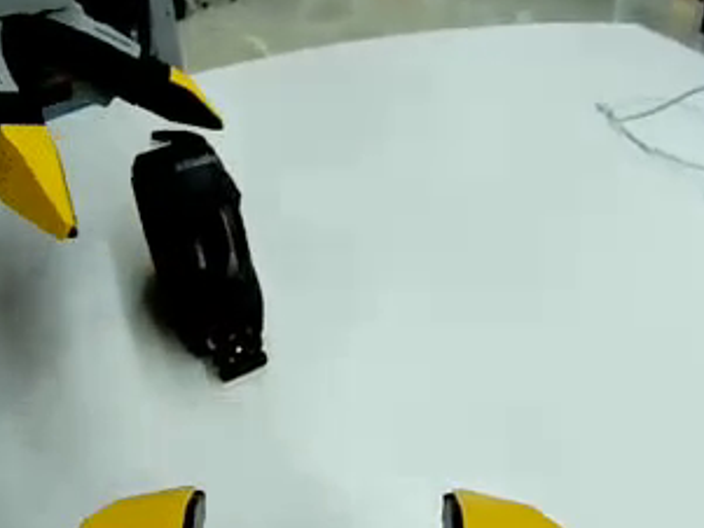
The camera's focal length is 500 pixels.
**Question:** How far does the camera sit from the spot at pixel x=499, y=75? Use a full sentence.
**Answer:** Relative to the camera, the spot at pixel x=499, y=75 sits at a depth of 20.4 inches.

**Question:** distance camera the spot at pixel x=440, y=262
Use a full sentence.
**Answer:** Seen from the camera, the spot at pixel x=440, y=262 lies at a depth of 11.2 inches.

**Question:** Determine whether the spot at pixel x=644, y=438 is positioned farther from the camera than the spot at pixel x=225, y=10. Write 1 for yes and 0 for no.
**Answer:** 0

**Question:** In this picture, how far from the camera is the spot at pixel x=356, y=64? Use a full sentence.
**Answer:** The camera is separated from the spot at pixel x=356, y=64 by 20.7 inches.

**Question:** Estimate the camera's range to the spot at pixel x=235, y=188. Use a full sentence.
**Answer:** Seen from the camera, the spot at pixel x=235, y=188 lies at a depth of 8.6 inches.

